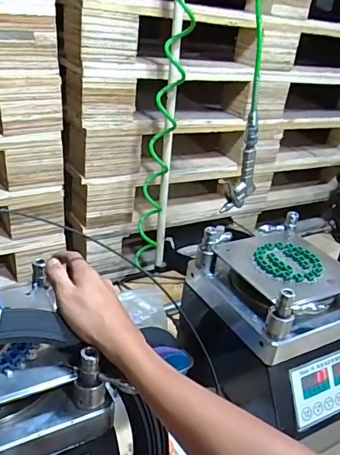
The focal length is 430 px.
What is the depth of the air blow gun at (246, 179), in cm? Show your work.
Endpoints: (248, 115), (243, 205)
Actual span ≈ 16.2 cm
Apparent span = √((248 − 243)² + (205 − 115)²) = 90 px
Distance from the camera = focal length × actual span ÷ apparent span = 430 × 16.2 ÷ 90 = 77.4 cm
